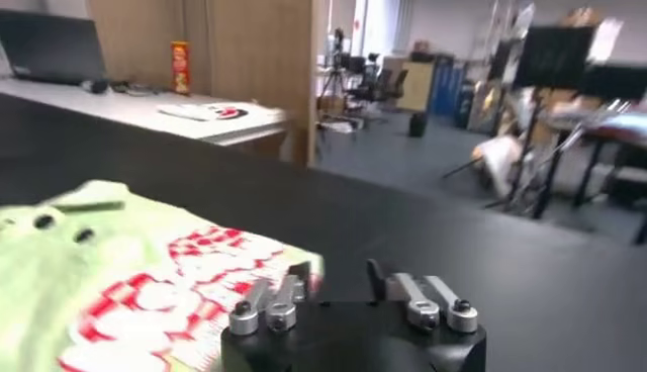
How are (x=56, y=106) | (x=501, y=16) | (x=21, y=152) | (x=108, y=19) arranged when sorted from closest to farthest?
(x=21, y=152) → (x=56, y=106) → (x=108, y=19) → (x=501, y=16)

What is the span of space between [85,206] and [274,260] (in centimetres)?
23.0

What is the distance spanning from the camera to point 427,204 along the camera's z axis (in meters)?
0.473

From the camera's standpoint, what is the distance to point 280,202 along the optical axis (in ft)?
1.476

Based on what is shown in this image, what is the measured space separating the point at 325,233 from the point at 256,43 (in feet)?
4.282

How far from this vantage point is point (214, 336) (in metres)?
0.214

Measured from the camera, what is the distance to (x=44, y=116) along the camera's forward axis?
83.2cm

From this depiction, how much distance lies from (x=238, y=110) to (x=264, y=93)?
0.520 metres

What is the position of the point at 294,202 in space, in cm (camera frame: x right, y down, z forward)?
(-4.2, 1.5, 45.3)

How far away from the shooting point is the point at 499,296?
0.294m

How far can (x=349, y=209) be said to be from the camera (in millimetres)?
443

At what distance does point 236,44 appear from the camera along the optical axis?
1.474 meters

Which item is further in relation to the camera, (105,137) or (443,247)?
(105,137)

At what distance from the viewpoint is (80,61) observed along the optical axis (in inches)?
52.27

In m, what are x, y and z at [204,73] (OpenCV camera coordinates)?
(-0.567, -0.554, 1.559)

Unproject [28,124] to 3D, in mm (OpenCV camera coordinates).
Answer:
(-667, -149, 741)

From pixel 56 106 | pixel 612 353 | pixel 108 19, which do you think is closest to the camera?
pixel 612 353

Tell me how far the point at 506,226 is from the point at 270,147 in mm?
942

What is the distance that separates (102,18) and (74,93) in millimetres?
524

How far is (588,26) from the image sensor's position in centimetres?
159.5

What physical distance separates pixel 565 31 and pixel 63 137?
212.8cm

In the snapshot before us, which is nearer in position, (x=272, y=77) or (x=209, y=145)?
(x=209, y=145)

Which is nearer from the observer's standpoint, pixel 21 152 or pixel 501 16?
pixel 21 152
